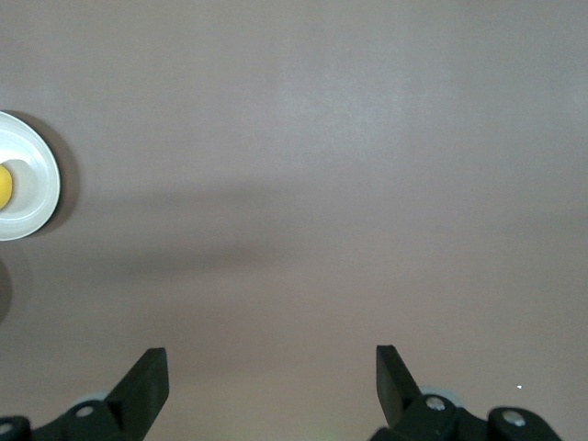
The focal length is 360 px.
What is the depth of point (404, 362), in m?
0.63
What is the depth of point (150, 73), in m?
0.53
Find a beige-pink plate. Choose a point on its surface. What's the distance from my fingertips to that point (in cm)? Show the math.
Where the fingertips would meet: pixel (272, 351), depth ≈ 16.4 cm
Beige-pink plate: pixel (37, 184), depth ≈ 53.7 cm
Ahead = object depth − fingertip depth = 53.7 − 16.4 = 37.3 cm
Right of the fingertips ≈ -38.4 cm
Down from the fingertips ≈ -11.7 cm
Straight-line distance = √(ahead² + right² + down²) = √(37.3² + (-38.4)² + (-11.7)²) = 54.8 cm
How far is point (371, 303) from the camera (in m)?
0.61
